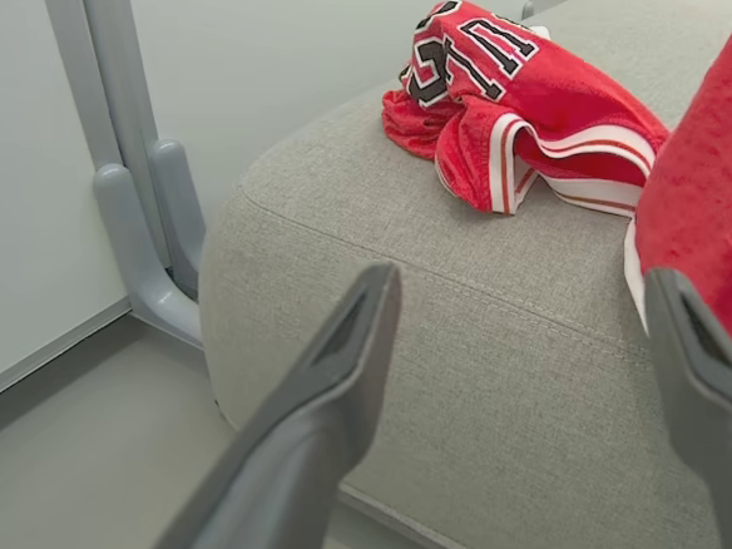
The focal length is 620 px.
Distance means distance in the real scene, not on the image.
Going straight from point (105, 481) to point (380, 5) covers 72 cm.
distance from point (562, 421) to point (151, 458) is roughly 48 cm
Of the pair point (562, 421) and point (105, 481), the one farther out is point (105, 481).
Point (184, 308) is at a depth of 75 cm.
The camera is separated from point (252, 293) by 46 cm.
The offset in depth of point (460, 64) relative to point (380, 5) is -55 cm.
